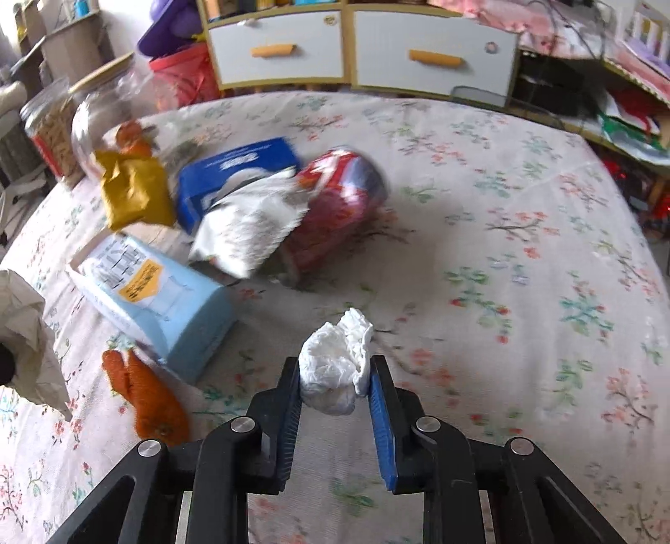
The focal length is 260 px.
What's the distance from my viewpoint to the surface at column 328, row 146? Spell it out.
twenty-six centimetres
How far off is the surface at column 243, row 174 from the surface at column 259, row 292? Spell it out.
ten centimetres
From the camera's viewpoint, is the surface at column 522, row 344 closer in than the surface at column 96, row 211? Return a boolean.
true
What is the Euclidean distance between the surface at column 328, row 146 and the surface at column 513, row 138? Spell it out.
twenty centimetres
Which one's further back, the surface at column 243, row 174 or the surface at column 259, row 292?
the surface at column 243, row 174
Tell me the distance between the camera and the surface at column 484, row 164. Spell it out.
twenty-three centimetres
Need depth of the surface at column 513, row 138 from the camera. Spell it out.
twenty-three centimetres
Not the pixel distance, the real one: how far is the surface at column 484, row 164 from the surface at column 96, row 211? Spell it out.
forty-one centimetres
